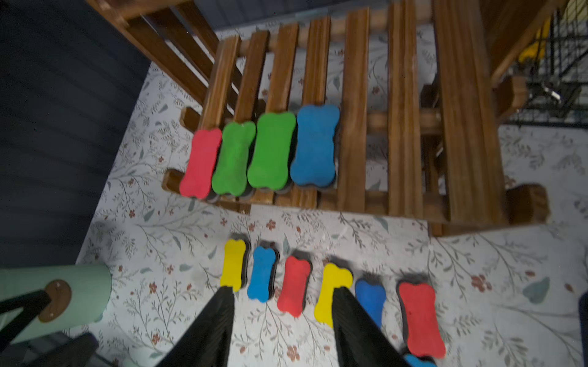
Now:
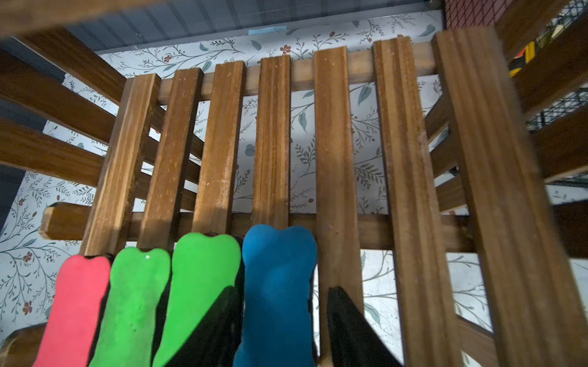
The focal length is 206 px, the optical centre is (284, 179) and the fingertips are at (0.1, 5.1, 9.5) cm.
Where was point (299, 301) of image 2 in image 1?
[327, 137]
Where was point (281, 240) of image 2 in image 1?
[319, 112]
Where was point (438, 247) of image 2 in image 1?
[415, 119]
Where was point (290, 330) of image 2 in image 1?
[322, 151]
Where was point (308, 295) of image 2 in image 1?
[333, 135]
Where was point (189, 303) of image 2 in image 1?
[267, 144]
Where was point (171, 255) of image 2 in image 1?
[255, 125]
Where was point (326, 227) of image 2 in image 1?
[346, 114]
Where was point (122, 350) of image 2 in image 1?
[231, 167]
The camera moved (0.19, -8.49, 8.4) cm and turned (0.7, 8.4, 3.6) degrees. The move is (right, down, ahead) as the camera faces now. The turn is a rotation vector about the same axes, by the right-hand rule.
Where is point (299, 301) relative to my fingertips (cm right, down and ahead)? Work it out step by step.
In image 1: (327, 137)
Lens distortion: small
Corrected for the turn = (327, 137) rotated by (-0.7, -8.4, -3.6) degrees = (294, 139)
Parallax in y = 139 - 301 = -162 px
Pixels from centre = 139 - 179 = -40 px
Depth = (focal length · move down - pixels from centre · move ahead) / parallax = (206 · (-8.49) - (-40) · 8.4) / (-162) = (-1748.94 - (-336)) / (-162) = -1412.94 / (-162) = 8.7 cm
Right of the camera ≈ 0.6 cm
Down from the camera ≈ 4.8 cm
From the fingertips = (right, down, depth) - fingertips = (0.6, 4.8, 8.7) - (0.1, 5.1, 9.5) = (0.5, -0.3, -0.8) cm
Between the fingers? yes
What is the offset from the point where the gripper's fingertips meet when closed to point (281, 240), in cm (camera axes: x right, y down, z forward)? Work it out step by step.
In image 1: (319, 112)
Lens distortion: small, but non-square pixels can throw off triangulation
Depth by eye ≈ 10.5 cm
Right of the camera ≈ -0.2 cm
Down from the camera ≈ 2.9 cm
From the fingertips = (right, down, depth) - fingertips = (-0.2, 2.9, 10.5) - (0.1, 5.1, 9.5) = (-0.3, -2.2, 1.0) cm
Between the fingers? no
